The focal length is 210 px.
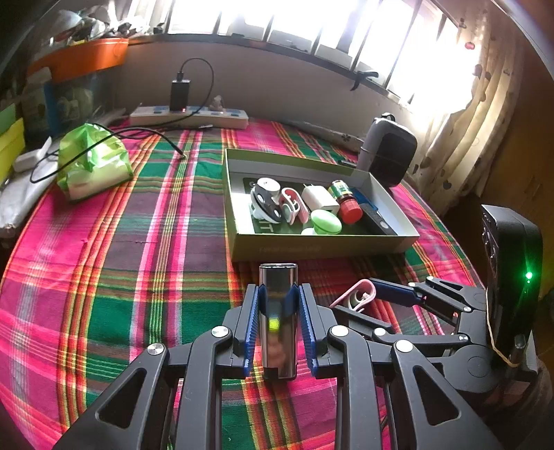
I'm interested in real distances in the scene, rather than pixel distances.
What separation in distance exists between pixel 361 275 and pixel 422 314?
0.317ft

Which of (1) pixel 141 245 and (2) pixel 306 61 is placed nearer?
(1) pixel 141 245

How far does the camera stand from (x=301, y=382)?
4.85 inches

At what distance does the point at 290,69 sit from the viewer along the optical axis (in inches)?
17.93

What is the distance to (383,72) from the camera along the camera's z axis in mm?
487

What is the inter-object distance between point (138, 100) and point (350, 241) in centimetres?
62.9

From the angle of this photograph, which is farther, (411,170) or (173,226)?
(411,170)

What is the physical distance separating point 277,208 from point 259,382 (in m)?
0.17

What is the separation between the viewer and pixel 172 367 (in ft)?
0.20

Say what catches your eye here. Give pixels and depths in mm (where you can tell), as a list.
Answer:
- shallow green box (321,244): 188 mm
- green plastic bag (92,162)
- shiny metal bar (277,322): 114 mm
- power strip (188,115): 348 mm

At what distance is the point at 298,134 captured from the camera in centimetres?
48.3

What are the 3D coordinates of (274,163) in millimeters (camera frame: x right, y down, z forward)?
(-2, -97, 277)

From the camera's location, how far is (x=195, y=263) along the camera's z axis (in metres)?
0.17

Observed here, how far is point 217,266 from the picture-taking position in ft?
0.56

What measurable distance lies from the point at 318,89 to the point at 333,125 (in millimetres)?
130

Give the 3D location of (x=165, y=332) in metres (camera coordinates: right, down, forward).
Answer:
(-0.077, 0.067, 0.122)

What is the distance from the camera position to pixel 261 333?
0.12 metres

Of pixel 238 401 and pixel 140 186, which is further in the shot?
pixel 140 186
